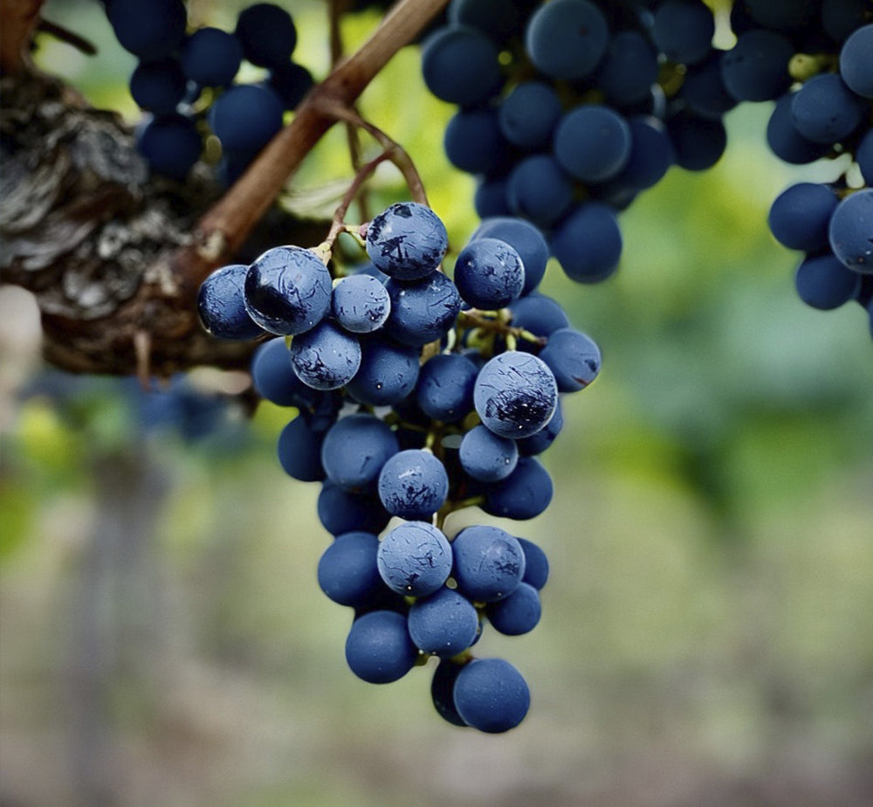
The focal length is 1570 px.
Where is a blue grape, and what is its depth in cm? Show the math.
Location: (287, 290)
Edges: (278, 334), (297, 246)
Span in the image = √((297 - 278)² + (334 - 246)²) = 90 px
Actual span ≈ 1.4 cm
Distance = focal length · actual span / span in the image = 1570 · 1.4 / 90 = 24.4 cm
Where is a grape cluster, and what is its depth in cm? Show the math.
Location: (418, 434)
Edges: (379, 216), (475, 727)
Span in the image = √((475 - 379)² + (727 - 216)²) = 520 px
Actual span ≈ 8.7 cm
Distance = focal length · actual span / span in the image = 1570 · 8.7 / 520 = 26.3 cm
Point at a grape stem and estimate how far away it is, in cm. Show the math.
Location: (385, 143)
Edges: (326, 99), (429, 205)
Span in the image = √((429 - 326)² + (205 - 99)²) = 148 px
Actual span ≈ 2.7 cm
Distance = focal length · actual span / span in the image = 1570 · 2.7 / 148 = 28.6 cm
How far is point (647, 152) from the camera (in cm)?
33.0
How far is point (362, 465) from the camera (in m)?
0.268
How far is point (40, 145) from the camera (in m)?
0.337
